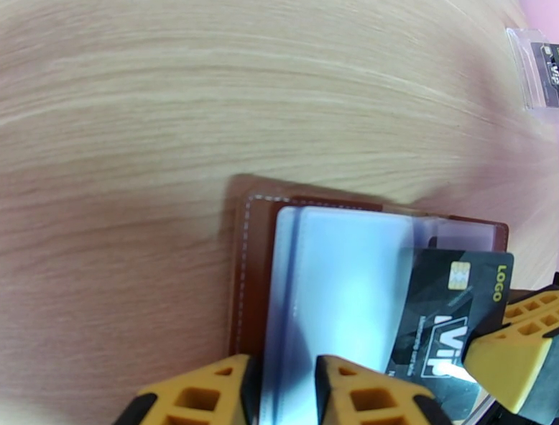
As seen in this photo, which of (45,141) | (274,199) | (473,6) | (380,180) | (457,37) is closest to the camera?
(45,141)

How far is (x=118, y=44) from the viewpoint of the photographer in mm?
70

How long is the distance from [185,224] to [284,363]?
0.054m

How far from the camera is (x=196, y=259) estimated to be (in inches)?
3.36

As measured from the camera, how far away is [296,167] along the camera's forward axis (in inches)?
3.88

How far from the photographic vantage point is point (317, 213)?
0.092 metres

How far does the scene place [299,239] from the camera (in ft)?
0.294

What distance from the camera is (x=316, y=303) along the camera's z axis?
0.093 m

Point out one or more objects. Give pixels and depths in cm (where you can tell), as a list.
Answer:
- black credit card (435, 323): 10.6 cm
- card holder (257, 280): 8.9 cm
- clear case (527, 61)

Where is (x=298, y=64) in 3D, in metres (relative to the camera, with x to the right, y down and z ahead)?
(0.007, -0.052, 0.097)

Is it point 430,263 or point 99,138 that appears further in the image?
point 430,263

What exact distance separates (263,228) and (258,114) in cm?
3.5

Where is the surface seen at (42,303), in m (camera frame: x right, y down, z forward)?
(-0.070, 0.026, 0.063)

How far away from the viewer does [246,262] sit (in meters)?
0.089

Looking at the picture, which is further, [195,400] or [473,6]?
[473,6]

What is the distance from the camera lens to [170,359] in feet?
0.269

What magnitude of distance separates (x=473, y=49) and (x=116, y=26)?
22.6 cm

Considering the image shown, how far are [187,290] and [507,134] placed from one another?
255 mm
